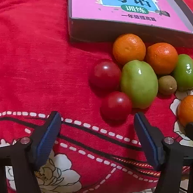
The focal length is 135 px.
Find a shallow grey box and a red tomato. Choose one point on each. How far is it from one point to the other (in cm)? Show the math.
Shallow grey box: pixel (123, 32), depth ≈ 14.8 cm
Red tomato: pixel (115, 106), depth ≈ 12.0 cm
Gap in the image plane ≈ 8.0 cm
Depth gap = 14.8 - 12.0 = 2.8 cm
Distance = √(gap in the image plane² + depth gap²) = √(8.0² + 2.8²) = 8.5 cm
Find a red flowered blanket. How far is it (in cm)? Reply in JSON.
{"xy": [14, 51], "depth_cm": 13.5}
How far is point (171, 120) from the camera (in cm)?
14.0
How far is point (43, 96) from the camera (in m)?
0.125
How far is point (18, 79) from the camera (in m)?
0.125
